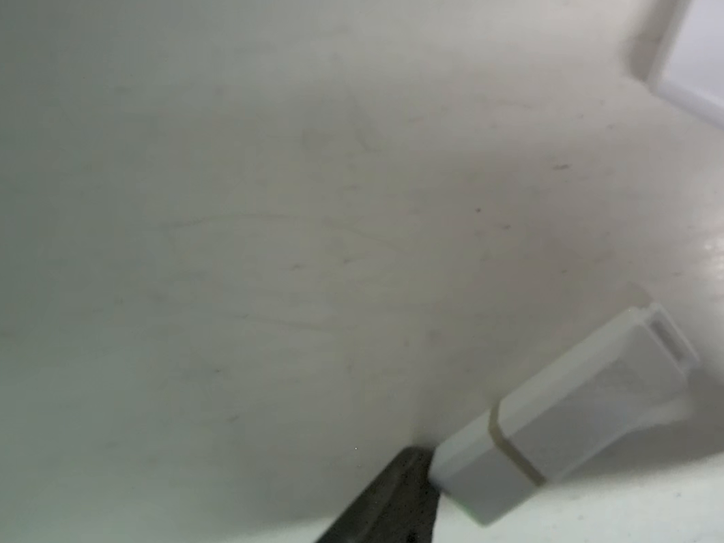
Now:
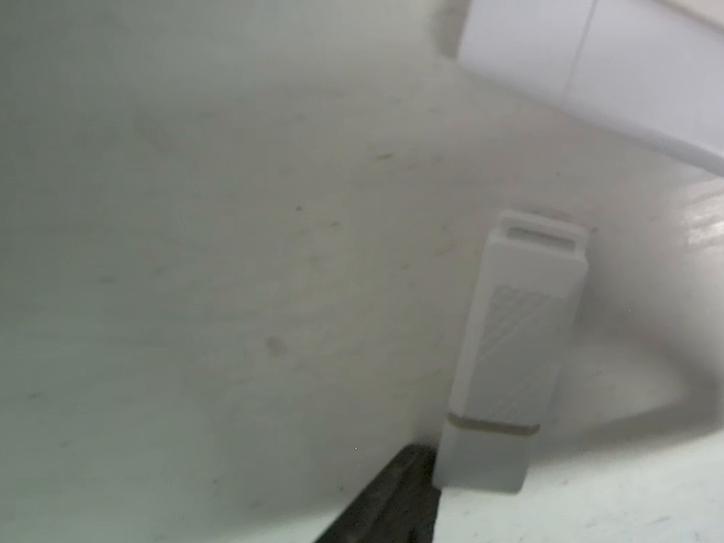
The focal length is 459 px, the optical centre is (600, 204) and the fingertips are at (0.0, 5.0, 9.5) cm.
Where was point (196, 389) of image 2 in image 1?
[356, 375]
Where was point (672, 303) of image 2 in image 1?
out of view
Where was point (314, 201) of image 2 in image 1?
[492, 205]
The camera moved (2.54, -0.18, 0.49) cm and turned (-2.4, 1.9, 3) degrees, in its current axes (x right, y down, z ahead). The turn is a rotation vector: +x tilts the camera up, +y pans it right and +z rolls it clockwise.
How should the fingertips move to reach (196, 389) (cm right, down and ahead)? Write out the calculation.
Match in image 1: (356, 375)
Lens distortion: small
Corrected for the turn = (356, 375) rotated by (2.4, -1.9, -3) degrees = (349, 369)
Disparity in x = 349 - 196 = 153 px
Pixels from centre = 349 - 600 = -251 px
Depth = (focal length × move right - pixels from centre × move ahead) / disparity = (459 × 2.54 - (-251) × 0.49) / 153 = (1165.86 - (-122.99)) / 153 = 1288.85 / 153 = 8.4 cm
Right of the camera ≈ -7.4 cm
Down from the camera ≈ 3.2 cm
From the fingertips = (right, down, depth) - fingertips = (-7.4, 3.2, 8.4) - (0.0, 5.0, 9.5) = (-7.4, -1.8, -1.1) cm
If I closed now, would that point be between the fingertips? no
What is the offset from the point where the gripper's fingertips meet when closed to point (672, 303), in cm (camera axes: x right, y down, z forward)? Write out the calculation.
Match in image 1: out of view, so can't triangulate
Depth ≈ 9.2 cm
Right of the camera = (x - centre x) × depth / focal length = (672 - 600) × 9.2 / 459 = 1.4 cm
Down from the camera = (y - centre y) × depth / focal length = (303 - 204) × 9.2 / 459 = 2.0 cm
From the fingertips = (right, down, depth) - fingertips = (1.4, 2.0, 9.2) - (0.0, 5.0, 9.5) = (1.4, -3.0, -0.3) cm
If I closed now, would that point be between the fingertips? no
